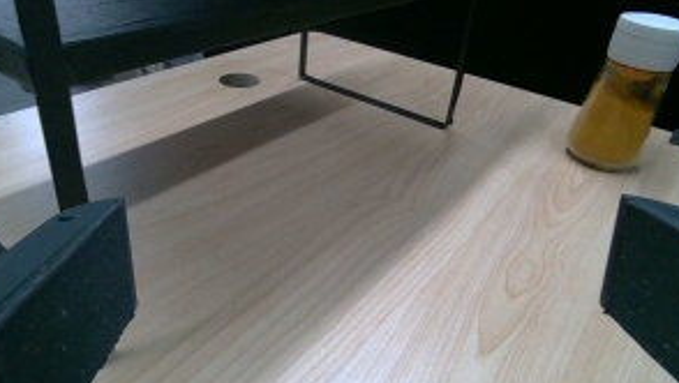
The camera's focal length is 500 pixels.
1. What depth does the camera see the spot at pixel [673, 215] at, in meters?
0.087 meters
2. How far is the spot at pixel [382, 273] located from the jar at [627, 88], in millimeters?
376 millimeters
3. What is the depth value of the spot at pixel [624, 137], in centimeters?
59.7 centimeters
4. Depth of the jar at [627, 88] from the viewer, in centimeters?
57.5 centimeters
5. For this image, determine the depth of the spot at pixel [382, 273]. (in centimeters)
41.4 centimeters
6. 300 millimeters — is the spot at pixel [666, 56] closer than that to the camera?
no
